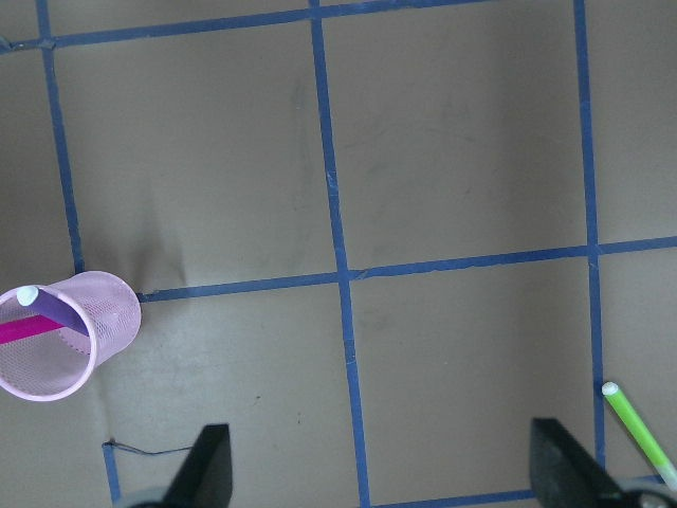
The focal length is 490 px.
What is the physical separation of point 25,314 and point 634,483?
0.592 metres

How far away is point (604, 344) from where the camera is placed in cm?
47.5

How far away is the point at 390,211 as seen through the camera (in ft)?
1.505

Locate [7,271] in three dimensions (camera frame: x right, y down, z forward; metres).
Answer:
(-0.313, 0.016, 0.461)

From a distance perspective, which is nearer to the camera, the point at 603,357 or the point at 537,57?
the point at 537,57

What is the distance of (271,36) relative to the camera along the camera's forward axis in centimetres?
44.0

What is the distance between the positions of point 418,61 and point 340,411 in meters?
0.336

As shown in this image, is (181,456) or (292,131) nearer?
(292,131)

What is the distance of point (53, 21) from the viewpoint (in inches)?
17.19

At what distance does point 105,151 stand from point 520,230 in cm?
39.1

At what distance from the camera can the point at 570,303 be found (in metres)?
0.470

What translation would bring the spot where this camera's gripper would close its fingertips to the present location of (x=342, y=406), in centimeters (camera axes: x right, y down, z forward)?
(-1.0, 9.1, 31.9)

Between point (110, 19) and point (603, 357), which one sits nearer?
point (110, 19)

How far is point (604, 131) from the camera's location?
0.452m

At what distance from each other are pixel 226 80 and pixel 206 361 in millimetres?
262

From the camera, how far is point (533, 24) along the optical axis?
441 mm

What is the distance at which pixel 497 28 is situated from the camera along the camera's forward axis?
441 millimetres

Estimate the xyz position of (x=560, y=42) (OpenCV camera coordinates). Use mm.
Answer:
(198, -191, 443)

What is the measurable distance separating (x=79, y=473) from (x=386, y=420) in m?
0.308

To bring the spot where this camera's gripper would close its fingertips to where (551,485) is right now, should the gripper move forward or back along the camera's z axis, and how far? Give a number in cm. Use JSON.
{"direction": "back", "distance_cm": 3.0}

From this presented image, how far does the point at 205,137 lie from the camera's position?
449 mm

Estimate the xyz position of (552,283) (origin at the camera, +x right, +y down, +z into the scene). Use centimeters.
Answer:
(20.1, 2.8, 46.8)

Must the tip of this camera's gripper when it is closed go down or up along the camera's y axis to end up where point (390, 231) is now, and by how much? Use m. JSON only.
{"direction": "up", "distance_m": 0.079}

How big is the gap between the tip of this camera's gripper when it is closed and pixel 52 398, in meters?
0.313

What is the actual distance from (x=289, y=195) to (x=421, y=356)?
19.9 centimetres
